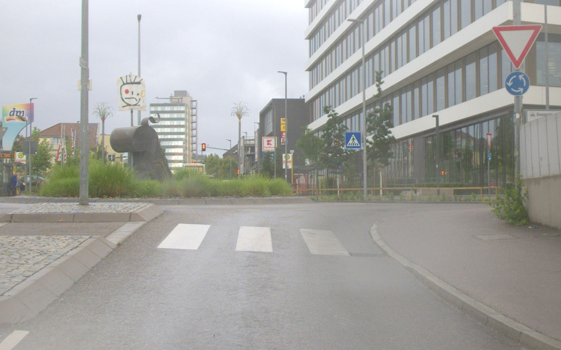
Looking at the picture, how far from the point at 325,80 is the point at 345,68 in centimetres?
108

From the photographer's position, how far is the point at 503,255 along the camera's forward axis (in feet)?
48.9

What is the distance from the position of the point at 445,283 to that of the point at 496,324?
8.30 ft

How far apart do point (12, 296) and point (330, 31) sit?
44.2 metres

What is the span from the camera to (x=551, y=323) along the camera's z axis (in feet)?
31.4

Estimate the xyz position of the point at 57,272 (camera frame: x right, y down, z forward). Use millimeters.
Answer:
(-1858, 806, 9778)

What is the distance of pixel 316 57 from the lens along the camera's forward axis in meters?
52.7

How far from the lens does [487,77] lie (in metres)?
12.1

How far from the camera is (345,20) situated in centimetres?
5239

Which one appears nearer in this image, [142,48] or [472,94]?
[142,48]

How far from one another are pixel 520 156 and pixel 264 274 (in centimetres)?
306

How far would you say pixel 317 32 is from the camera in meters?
52.5

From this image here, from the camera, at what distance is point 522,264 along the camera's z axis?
45.6 ft

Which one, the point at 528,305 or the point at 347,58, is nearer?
the point at 528,305

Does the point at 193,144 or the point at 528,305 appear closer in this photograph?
the point at 193,144

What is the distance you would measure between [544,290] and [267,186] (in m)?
23.0

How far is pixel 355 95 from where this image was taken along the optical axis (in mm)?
52746

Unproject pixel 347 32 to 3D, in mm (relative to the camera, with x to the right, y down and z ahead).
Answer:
(2984, -6319, 52293)

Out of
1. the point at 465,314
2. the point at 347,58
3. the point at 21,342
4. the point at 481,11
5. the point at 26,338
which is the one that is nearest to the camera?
the point at 21,342

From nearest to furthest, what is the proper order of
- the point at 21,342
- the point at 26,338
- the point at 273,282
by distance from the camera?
1. the point at 21,342
2. the point at 26,338
3. the point at 273,282

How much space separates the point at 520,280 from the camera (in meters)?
12.3

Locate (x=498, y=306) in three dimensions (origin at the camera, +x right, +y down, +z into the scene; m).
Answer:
(1.94, 1.17, 10.49)

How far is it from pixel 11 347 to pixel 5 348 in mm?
490
